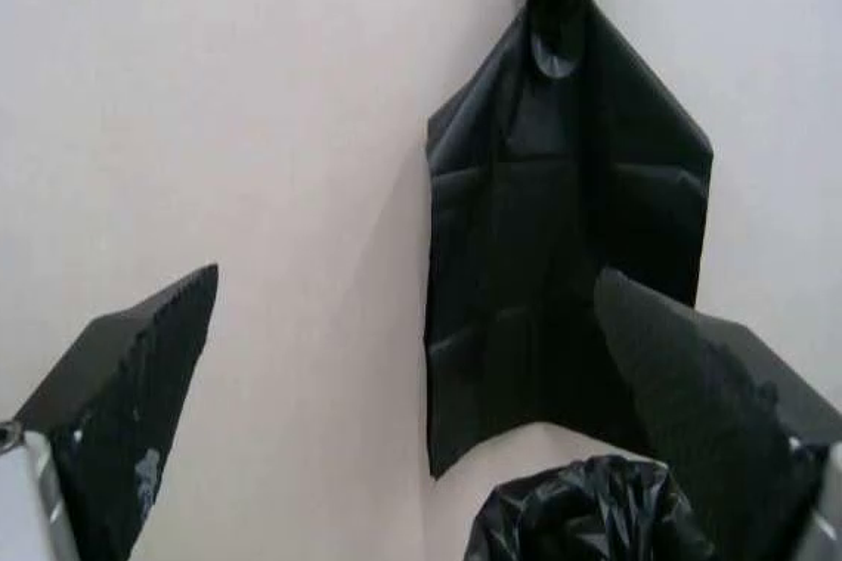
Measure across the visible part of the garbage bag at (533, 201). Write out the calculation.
Real span ~ 26.1 cm
Opposite edges: (432, 200), (707, 204)
Apparent span = sqrt((707 - 432)**2 + (204 - 200)**2) = 275 px
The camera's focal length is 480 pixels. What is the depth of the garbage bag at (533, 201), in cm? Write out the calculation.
Distance = focal length * real span / apparent span = 480 * 26.1 / 275 = 45.6 cm
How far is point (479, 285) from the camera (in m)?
0.477
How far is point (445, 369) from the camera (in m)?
0.471
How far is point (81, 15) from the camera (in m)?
0.427
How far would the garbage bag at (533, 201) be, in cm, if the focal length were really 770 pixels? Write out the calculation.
Distance = focal length * real span / apparent span = 770 * 26.1 / 275 = 73.1 cm
